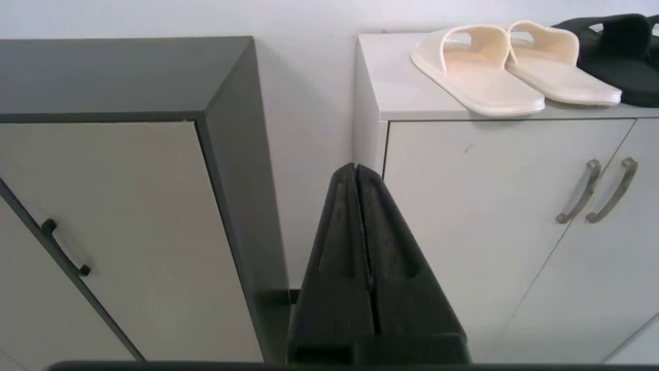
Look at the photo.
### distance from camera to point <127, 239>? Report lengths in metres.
0.345 meters

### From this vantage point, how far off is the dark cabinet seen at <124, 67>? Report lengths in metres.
0.334 meters

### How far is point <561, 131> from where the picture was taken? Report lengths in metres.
0.255 meters

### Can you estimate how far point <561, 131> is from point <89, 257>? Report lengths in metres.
0.468 meters

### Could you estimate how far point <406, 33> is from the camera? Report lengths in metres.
0.400 meters

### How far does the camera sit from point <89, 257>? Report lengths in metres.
0.364 meters

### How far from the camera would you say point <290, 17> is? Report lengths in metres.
0.397 meters

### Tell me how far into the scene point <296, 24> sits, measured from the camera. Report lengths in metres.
0.402 meters

